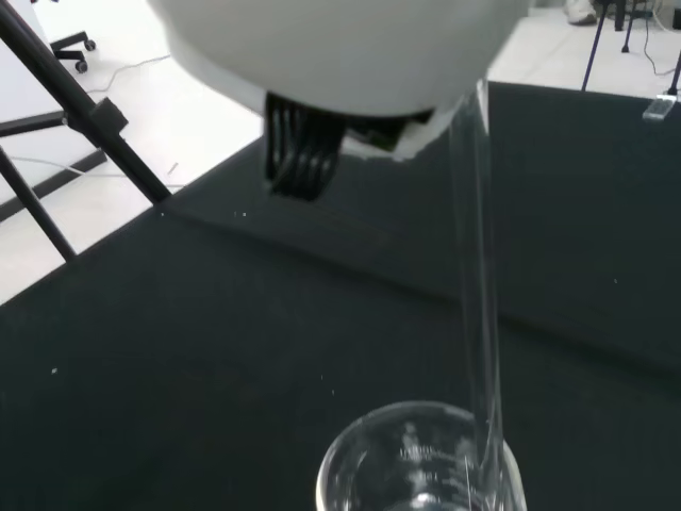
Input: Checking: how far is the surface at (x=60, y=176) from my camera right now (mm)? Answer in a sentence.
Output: The range from the camera to the surface at (x=60, y=176) is 2283 mm.
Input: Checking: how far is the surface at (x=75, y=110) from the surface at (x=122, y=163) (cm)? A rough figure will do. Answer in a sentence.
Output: The surface at (x=122, y=163) lies at a distance from the surface at (x=75, y=110) of about 6 cm.
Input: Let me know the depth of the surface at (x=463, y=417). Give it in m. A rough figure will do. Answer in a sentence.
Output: The surface at (x=463, y=417) appears at a camera distance of 0.23 m.
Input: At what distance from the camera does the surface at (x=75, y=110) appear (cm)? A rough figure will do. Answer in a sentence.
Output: The distance between the lens and the surface at (x=75, y=110) is 57 cm.
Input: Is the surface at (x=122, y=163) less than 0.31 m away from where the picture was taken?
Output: No
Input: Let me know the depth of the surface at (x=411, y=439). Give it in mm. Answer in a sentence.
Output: The distance between the lens and the surface at (x=411, y=439) is 248 mm.
